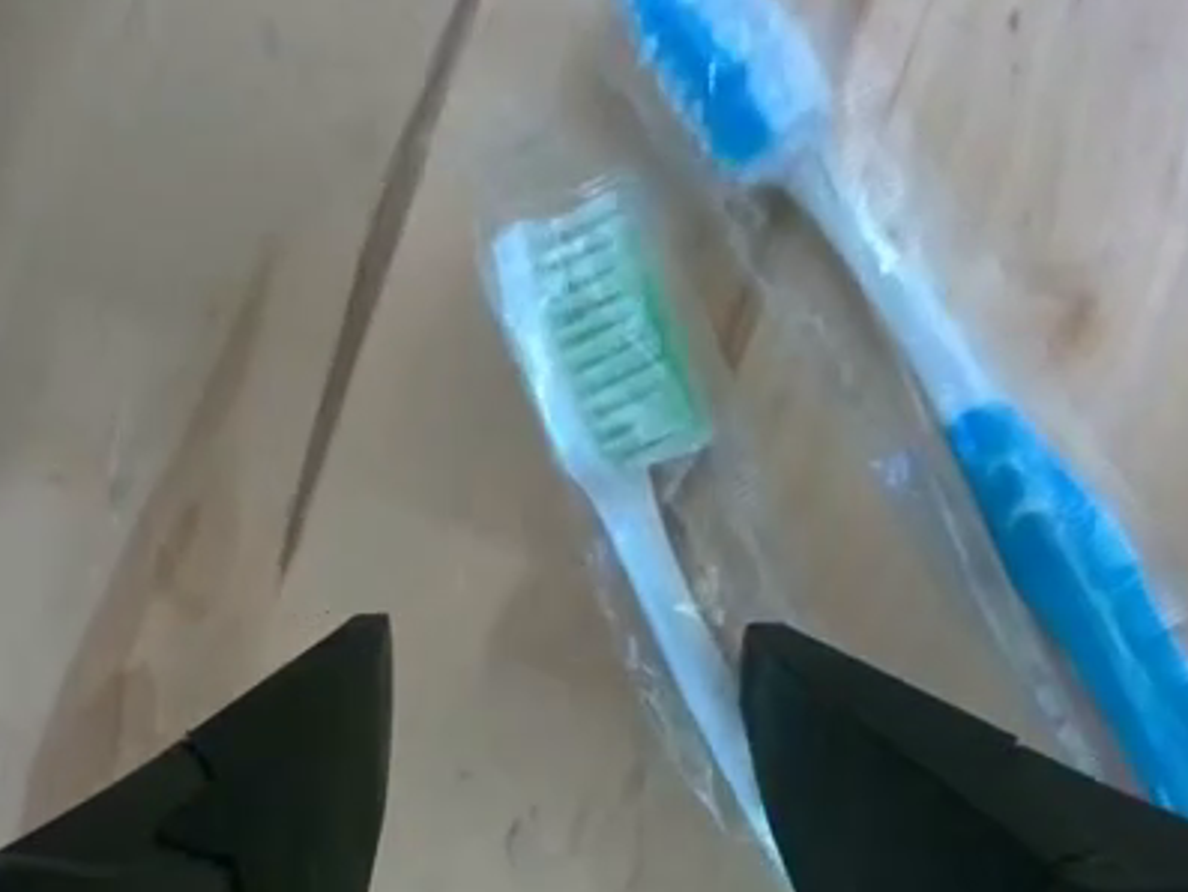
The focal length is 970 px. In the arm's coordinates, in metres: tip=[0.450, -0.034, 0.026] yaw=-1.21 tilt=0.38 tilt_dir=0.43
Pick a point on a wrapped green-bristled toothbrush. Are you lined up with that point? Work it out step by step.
Wrapped green-bristled toothbrush: at (611, 393)
Spot straight below the gripper: (564, 645)
Offset right in the picture ≈ 0.006 m
Offset up in the picture ≈ 0.030 m
Picture right, in the arm's axes = (cos(yaw), sin(yaw)) = (cos(-1.21), sin(-1.21)) = (0.353, -0.936)
Picture up, in the arm's axes = (-sin(yaw), cos(yaw)) = (0.936, 0.353)
Move = offset right × picture right + offset up × picture up = 0.006 × (0.353, -0.936) + 0.030 × (0.936, 0.353) = (0.030, 0.005) m
Target = tip + move = (0.450, -0.034) + (0.030, 0.005) = (0.480, -0.029) m
Distance to move = √(0.030² + 0.005²) = 0.030 m
Lined up (within 0.02 m)? 0.030 ≥ 0.02, so no
